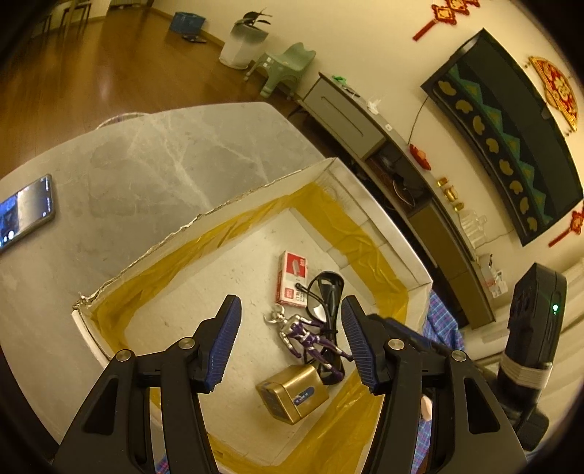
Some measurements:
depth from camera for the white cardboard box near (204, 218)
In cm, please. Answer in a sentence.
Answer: Relative to the camera, the white cardboard box near (204, 218) sits at a depth of 14.0 cm.
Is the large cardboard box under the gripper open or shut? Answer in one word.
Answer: Open
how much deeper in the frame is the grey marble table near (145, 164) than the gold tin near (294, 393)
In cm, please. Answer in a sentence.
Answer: The extra depth of the grey marble table near (145, 164) over the gold tin near (294, 393) is 7.3 cm.
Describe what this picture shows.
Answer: A robot gripper is held over an open white cardboard box containing a gold tin, a small red and white pack, a purple and silver figure and a black item, with a grey table, a television and a cabinet around it.
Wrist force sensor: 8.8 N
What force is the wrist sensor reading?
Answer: The wrist force sensor reads 8.8 N.
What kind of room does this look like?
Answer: A home living room
